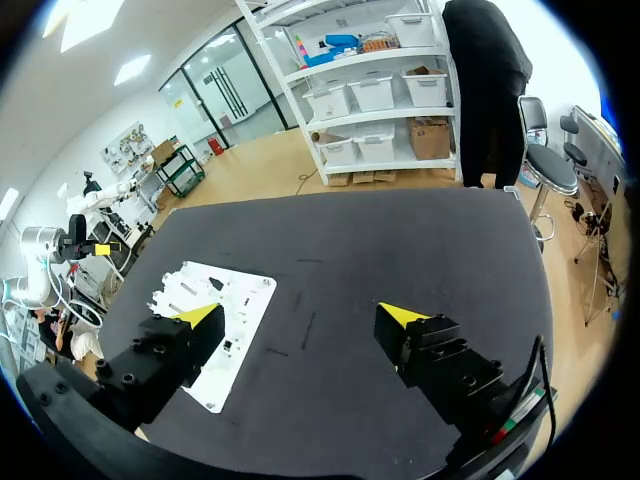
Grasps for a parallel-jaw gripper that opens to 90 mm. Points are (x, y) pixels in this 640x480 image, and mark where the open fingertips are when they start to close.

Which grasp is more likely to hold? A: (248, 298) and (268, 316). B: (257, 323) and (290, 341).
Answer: A

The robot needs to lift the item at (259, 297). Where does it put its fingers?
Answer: [[242, 302], [271, 315]]

